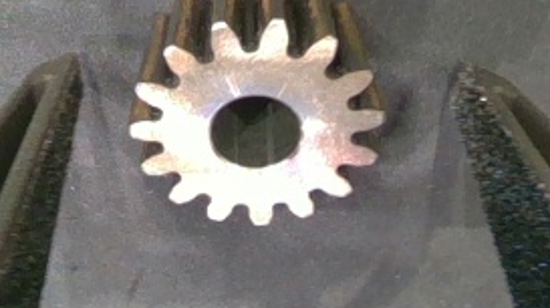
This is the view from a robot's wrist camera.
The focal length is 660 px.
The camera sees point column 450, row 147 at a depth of 0.14 metres.
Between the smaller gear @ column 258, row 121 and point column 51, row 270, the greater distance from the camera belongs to point column 51, row 270.
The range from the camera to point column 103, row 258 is 0.16 metres.
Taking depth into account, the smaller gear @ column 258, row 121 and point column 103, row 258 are 0.07 metres apart.
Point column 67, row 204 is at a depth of 0.15 metres.
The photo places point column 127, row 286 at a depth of 0.17 metres.
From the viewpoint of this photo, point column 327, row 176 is 0.11 metres away.
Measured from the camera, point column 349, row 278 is 0.17 metres away.
